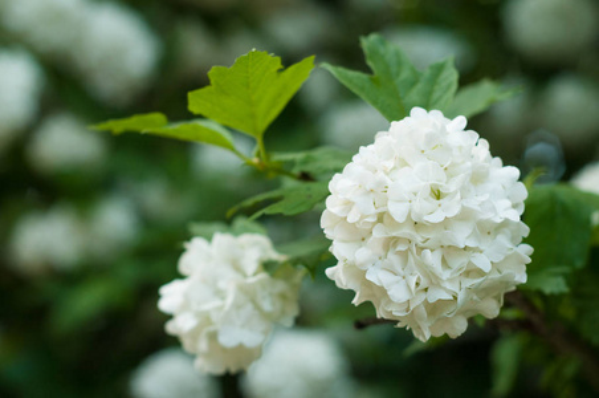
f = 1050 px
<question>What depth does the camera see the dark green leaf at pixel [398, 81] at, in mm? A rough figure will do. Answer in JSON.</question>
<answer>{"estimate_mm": 367}</answer>
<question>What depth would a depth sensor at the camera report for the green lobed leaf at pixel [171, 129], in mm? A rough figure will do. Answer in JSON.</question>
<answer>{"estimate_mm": 355}</answer>
